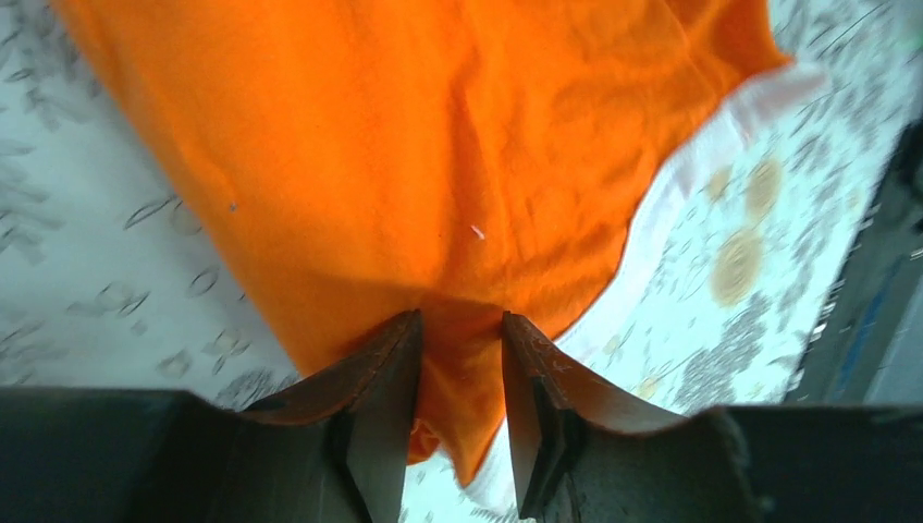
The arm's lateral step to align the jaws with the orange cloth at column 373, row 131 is 2 cm left.
